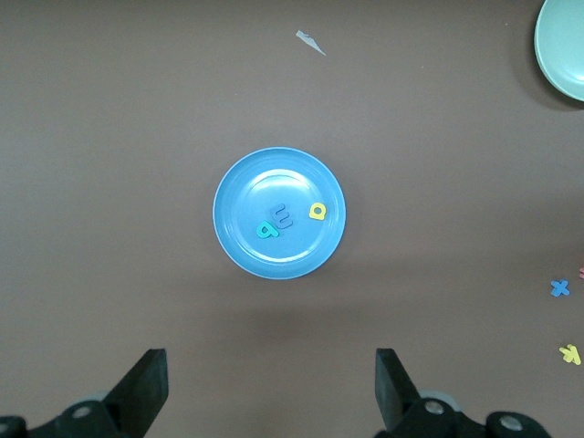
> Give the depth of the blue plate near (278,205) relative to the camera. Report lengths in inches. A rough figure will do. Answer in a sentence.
The image puts the blue plate near (278,205) at a depth of 21 in.
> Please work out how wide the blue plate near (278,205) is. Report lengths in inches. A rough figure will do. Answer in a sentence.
The estimated width of the blue plate near (278,205) is 8 in.
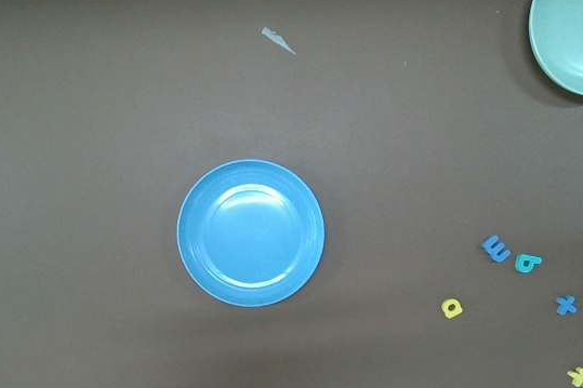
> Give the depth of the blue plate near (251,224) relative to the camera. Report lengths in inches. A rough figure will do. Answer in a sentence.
The image puts the blue plate near (251,224) at a depth of 23 in.
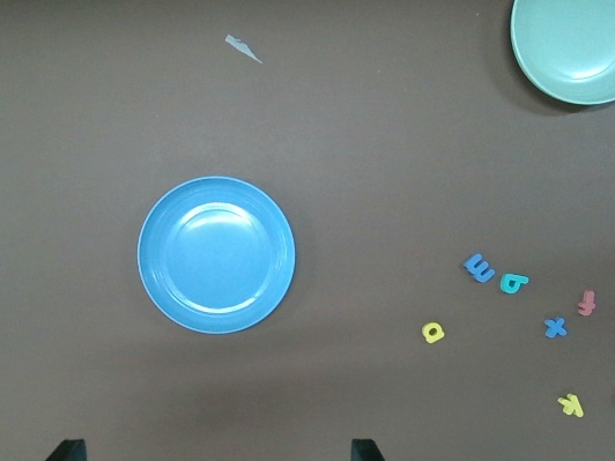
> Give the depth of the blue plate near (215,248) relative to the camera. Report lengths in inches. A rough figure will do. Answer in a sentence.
The image puts the blue plate near (215,248) at a depth of 23 in.
